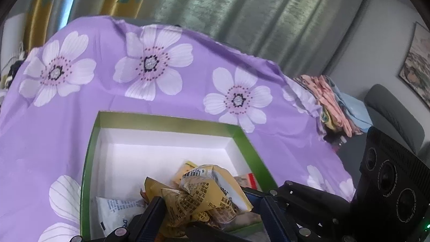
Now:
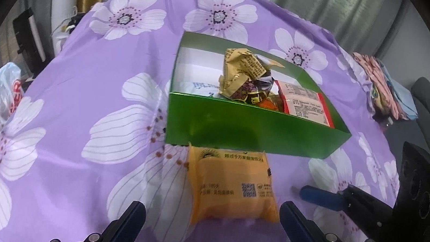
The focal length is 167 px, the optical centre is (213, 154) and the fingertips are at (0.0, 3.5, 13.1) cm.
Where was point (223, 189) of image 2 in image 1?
out of view
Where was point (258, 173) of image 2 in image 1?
out of view
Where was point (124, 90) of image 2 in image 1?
[51, 200]
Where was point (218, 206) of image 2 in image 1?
out of view
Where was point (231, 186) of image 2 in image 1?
out of view
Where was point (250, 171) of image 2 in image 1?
out of view
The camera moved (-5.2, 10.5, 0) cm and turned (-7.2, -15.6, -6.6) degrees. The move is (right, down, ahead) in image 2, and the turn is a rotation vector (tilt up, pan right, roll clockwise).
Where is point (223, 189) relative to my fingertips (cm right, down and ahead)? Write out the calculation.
Same point in image 1: out of view, so can't triangulate
Estimated depth ≈ 13.4 cm
Right of the camera = (x - centre x) · depth / focal length = (223 - 213) · 13.4 / 167 = 0.8 cm
Down from the camera = (y - centre y) · depth / focal length = (189 - 154) · 13.4 / 167 = 2.8 cm
Offset = (right, down, depth) - fingertips = (0.8, 2.8, 13.4) - (0.0, 3.5, 13.1) = (0.8, -0.7, 0.3) cm
Would closing now pinch that exact spot? yes
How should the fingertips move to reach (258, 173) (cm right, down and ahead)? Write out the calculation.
Same point in image 1: out of view, so can't triangulate
Estimated depth ≈ 15.2 cm
Right of the camera ≈ 4.3 cm
Down from the camera ≈ 1.8 cm
Offset = (right, down, depth) - fingertips = (4.3, 1.8, 15.2) - (0.0, 3.5, 13.1) = (4.3, -1.7, 2.1) cm
Would closing now pinch that exact spot? no
